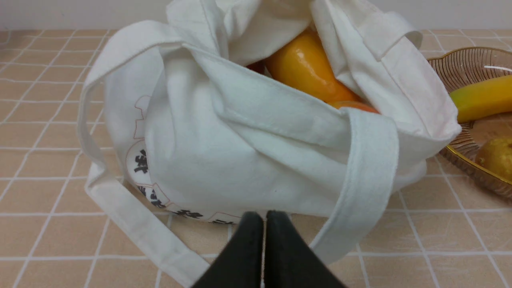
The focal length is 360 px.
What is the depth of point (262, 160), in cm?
23.4
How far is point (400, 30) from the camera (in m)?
0.283
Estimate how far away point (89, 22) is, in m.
0.624
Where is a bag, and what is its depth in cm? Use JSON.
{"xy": [224, 144], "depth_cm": 23.2}
